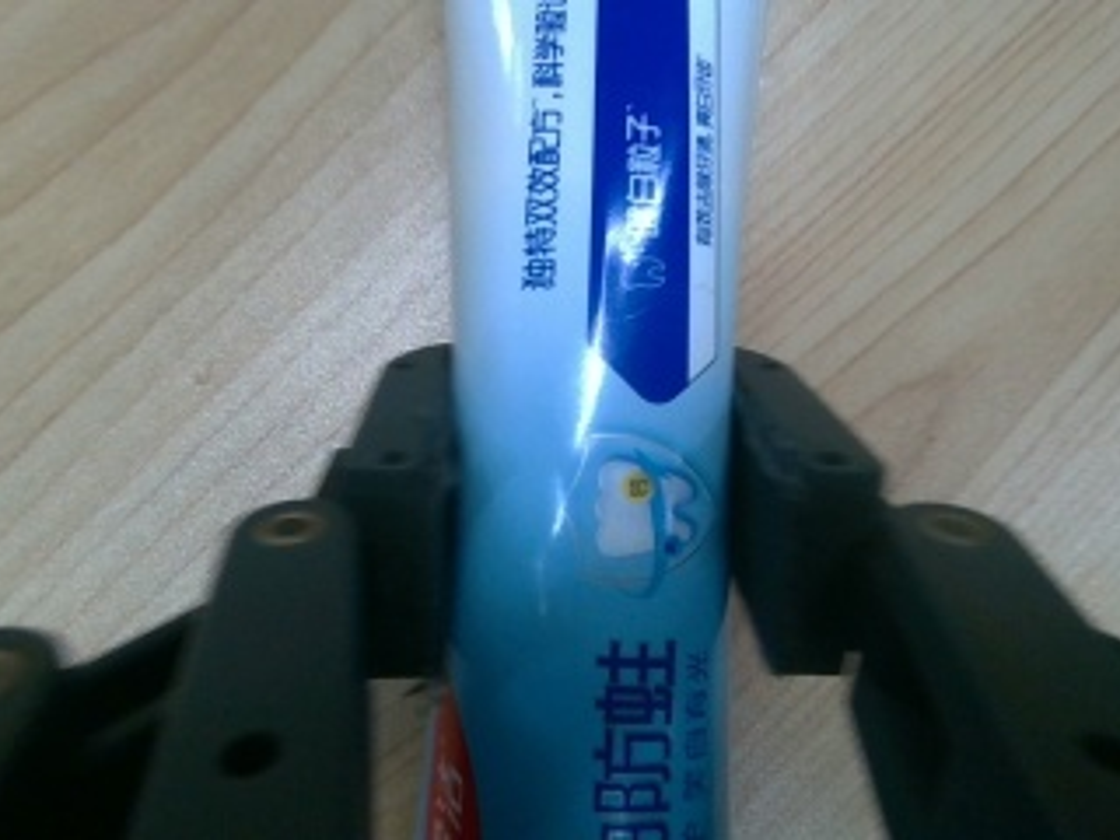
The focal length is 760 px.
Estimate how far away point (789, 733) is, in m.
0.11
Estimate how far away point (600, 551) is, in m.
0.08
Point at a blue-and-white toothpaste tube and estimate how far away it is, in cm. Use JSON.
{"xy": [600, 85], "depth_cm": 8.1}
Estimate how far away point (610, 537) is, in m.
0.08
